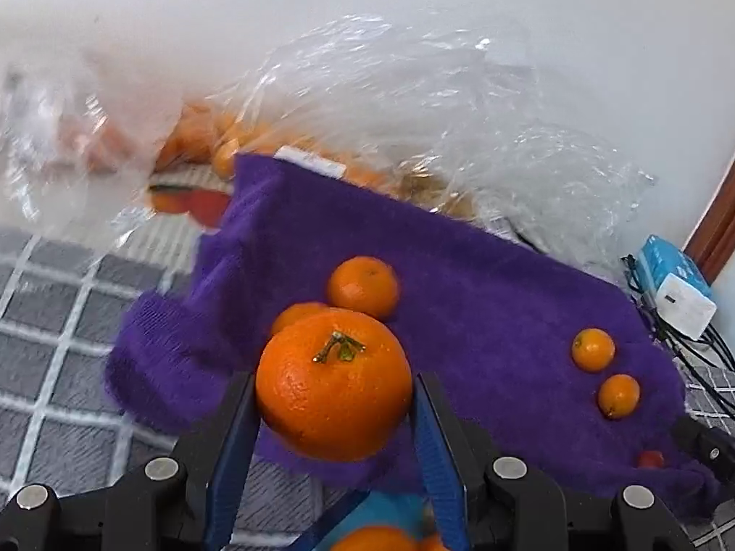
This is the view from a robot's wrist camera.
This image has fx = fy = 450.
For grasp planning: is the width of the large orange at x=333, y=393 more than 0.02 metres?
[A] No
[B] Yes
[B]
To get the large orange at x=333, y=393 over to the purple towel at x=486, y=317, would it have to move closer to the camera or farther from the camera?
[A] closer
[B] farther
[B]
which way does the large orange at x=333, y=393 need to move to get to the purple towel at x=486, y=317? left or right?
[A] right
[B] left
[A]
